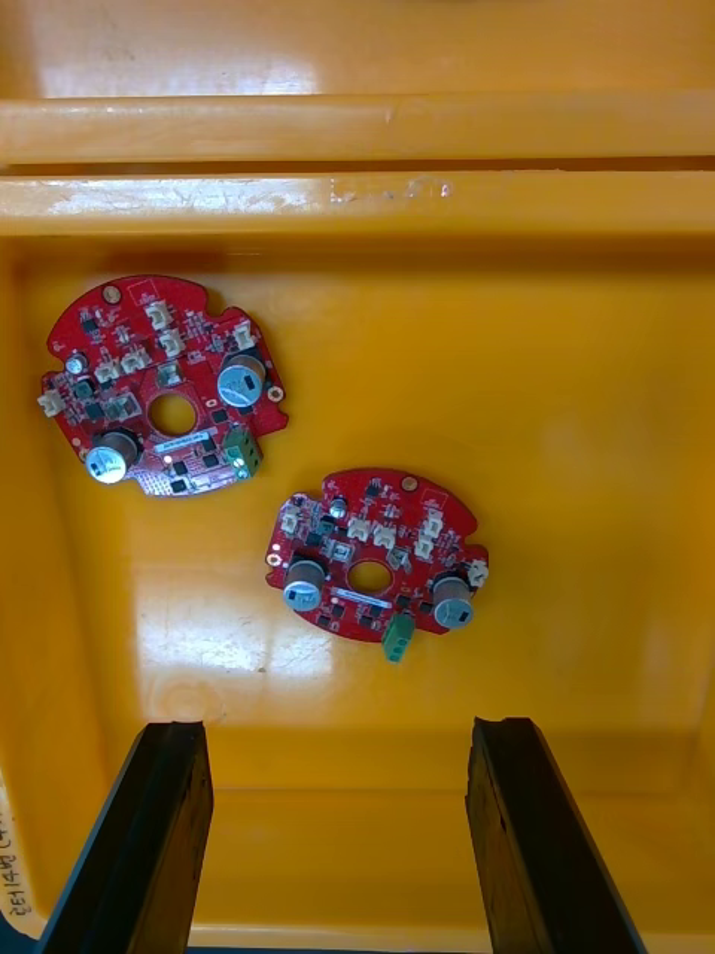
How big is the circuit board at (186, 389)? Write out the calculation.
Physical size ≈ 8.5 cm
Endpoints: (61, 370), (278, 403)
Size in pixels = √((278 - 61)² + (403 - 370)²) = 219 px
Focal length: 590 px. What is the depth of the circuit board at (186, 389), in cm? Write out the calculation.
Distance from the camera = focal length × physical size / size in pixels = 590 × 8.5 / 219 = 22.9 cm
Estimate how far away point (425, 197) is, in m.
0.153
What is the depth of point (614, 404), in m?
0.235
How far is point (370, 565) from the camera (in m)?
0.256
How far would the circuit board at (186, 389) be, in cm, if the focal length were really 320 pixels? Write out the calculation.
Distance from the camera = focal length × physical size / size in pixels = 320 × 8.5 / 219 = 12.4 cm
